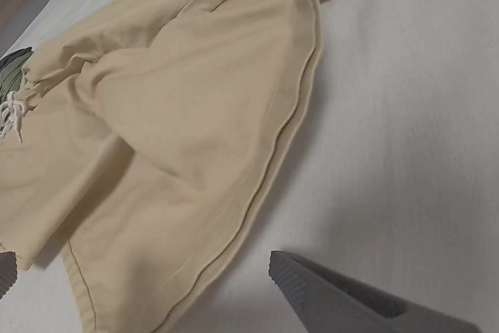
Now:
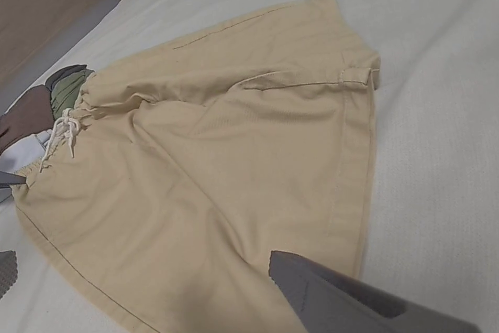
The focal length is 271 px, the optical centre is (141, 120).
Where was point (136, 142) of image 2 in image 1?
[78, 105]
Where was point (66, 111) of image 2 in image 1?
[10, 95]
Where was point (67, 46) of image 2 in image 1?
[14, 36]
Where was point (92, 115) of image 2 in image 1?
[37, 93]
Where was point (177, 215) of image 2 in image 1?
[135, 179]
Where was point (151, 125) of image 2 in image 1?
[92, 82]
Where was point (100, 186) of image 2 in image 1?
[50, 166]
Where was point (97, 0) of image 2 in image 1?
out of view
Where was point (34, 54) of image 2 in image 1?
out of view
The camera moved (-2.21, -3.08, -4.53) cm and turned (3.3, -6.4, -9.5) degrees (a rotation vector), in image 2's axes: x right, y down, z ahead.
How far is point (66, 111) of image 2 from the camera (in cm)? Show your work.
Match in image 1: (10, 95)
Lens distortion: too large to triangulate
Depth by eye ~ 48.6 cm
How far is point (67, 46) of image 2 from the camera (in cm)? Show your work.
Match in image 1: (14, 36)
Lens distortion: too large to triangulate
Depth by eye ~ 122.6 cm
